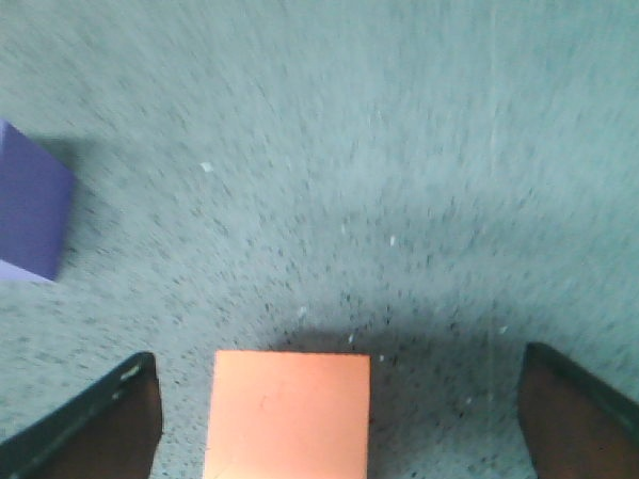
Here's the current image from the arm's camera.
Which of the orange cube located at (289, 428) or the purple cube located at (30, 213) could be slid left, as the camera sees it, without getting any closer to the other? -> The purple cube
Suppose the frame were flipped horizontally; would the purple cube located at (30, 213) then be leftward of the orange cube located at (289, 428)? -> No
